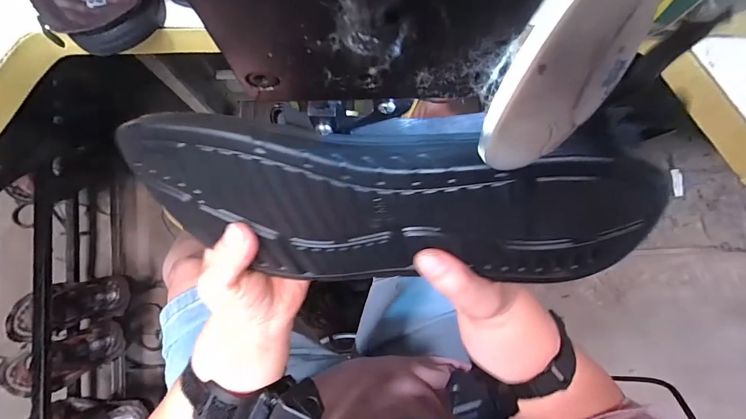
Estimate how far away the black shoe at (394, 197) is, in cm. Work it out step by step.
Edges: (138, 177), (671, 183)
Actual size across the line of sight ≈ 29.2 cm
Size in the image = √((671 − 138)² + (183 − 177)²) = 533 px
Focal length ≈ 350 px
Depth = focal length × actual size ÷ size in the image = 350 × 29.2 ÷ 533 = 19.2 cm
